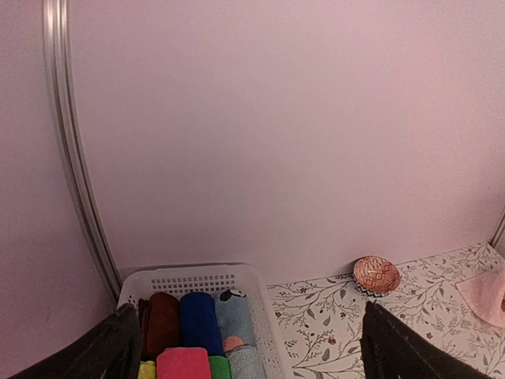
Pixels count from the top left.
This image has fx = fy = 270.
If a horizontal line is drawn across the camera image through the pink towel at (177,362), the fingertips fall above it.
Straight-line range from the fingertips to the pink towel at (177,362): 31.6cm.
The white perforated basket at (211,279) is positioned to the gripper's left.
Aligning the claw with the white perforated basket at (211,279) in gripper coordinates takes 7.6cm left and 28.9cm down.
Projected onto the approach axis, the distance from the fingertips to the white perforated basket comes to 30.5cm.
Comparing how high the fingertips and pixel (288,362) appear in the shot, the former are higher.
